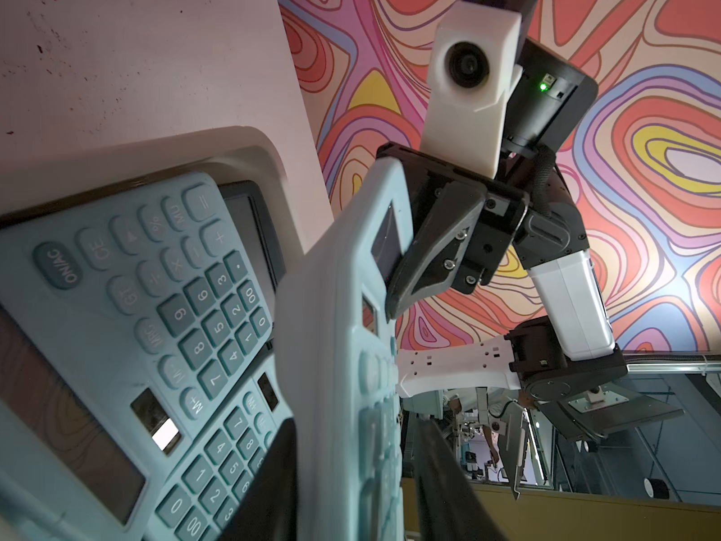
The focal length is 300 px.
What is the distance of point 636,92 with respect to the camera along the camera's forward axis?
50.8 cm

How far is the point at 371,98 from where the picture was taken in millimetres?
633

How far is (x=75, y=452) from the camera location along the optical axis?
0.114m

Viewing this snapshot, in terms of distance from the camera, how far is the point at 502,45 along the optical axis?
0.431 feet

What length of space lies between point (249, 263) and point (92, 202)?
0.097 metres

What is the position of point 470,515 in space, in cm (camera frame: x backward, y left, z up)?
(-6.3, -2.3, -4.8)

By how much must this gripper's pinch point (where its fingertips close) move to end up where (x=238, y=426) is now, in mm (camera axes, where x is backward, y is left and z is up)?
(-120, 89, -52)

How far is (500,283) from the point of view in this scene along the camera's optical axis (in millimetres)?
738

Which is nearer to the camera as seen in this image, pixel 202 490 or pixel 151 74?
pixel 202 490

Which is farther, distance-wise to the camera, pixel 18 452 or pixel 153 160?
pixel 153 160

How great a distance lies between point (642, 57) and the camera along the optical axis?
19.17 inches

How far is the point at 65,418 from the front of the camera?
0.114m

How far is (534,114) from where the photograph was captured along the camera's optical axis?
0.694 ft

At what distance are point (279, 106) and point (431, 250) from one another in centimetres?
46.7

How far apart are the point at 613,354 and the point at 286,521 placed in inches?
16.94

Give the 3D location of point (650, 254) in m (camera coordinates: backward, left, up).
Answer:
(-0.614, -0.621, 0.031)

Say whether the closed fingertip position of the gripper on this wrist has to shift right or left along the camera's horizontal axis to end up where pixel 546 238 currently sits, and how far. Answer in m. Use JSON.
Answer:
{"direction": "right", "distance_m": 0.156}

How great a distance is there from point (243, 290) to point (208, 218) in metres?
0.048

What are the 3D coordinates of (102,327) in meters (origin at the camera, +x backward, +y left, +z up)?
(-0.131, 0.106, -0.022)

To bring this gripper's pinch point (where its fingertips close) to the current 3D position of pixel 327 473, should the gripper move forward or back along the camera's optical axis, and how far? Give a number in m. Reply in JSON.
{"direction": "back", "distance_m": 0.025}

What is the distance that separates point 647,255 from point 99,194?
0.874m

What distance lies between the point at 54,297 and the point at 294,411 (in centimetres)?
10.5

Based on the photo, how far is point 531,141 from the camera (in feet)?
0.737

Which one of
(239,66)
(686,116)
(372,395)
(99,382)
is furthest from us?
(686,116)

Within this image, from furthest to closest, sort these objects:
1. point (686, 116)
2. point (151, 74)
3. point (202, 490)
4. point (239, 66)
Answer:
point (686, 116), point (239, 66), point (151, 74), point (202, 490)

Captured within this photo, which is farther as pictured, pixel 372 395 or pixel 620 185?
pixel 620 185

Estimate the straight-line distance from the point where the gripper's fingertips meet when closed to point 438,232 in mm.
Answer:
101
